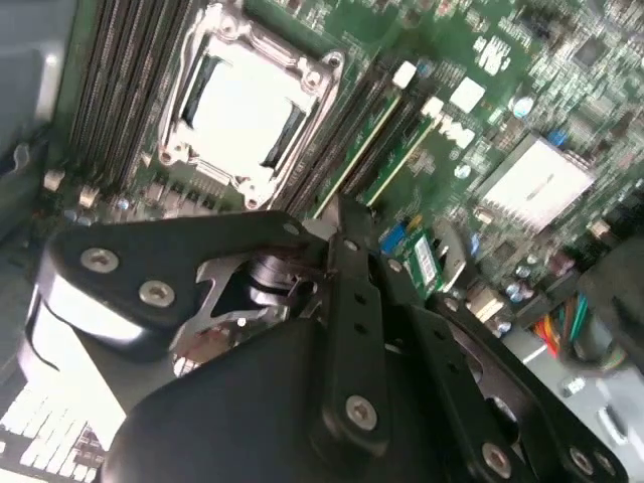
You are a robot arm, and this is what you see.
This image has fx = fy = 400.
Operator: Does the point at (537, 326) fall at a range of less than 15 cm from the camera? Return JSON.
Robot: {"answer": false}
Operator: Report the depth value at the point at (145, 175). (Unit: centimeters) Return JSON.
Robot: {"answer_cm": 23.8}
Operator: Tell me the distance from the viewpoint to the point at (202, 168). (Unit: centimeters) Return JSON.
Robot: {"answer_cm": 22.9}
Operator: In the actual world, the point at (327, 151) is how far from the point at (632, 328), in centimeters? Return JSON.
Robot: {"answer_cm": 17.9}
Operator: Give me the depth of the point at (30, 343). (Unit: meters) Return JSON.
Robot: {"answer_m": 0.080}
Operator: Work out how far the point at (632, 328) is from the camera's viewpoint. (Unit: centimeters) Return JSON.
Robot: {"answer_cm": 19.5}
